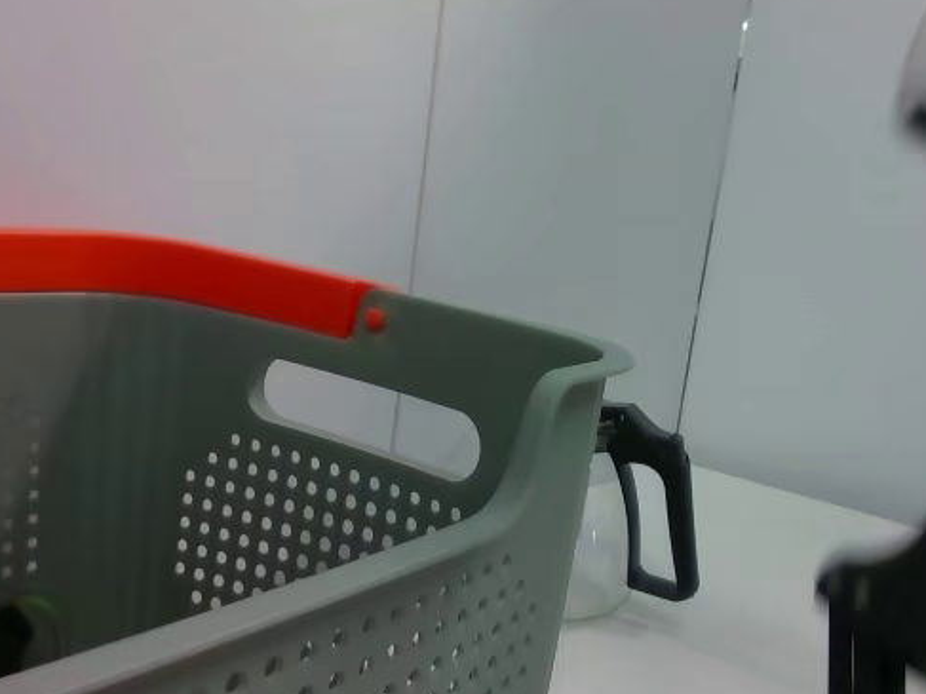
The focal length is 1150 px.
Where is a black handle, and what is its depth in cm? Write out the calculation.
Location: (630, 438)
Edges: (631, 405), (676, 600)
Span in the image = √((676 - 631)² + (600 - 405)²) = 200 px
Actual span ≈ 11.1 cm
Distance from the camera = focal length · actual span / span in the image = 1150 · 11.1 / 200 = 63.8 cm
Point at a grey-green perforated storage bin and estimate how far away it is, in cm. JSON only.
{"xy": [132, 495], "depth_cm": 47.9}
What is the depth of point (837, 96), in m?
0.933
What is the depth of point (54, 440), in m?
0.462
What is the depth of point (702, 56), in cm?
92.1
